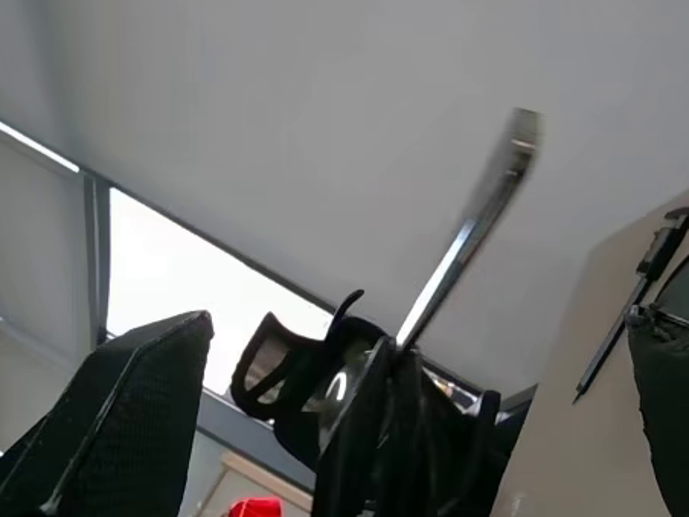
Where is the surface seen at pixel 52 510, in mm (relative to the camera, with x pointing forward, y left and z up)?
(59, 28, -24)

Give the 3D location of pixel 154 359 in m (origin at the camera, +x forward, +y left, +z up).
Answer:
(0.080, 0.025, -0.013)

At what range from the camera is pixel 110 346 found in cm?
7.9

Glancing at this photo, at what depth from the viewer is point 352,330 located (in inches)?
45.13

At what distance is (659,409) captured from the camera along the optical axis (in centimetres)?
9.1

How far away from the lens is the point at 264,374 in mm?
1147

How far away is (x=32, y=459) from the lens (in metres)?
0.06

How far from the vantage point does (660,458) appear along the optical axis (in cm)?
9.1

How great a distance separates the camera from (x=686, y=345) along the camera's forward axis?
0.08m

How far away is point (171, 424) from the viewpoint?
0.09 meters

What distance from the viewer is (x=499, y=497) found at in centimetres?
68.0
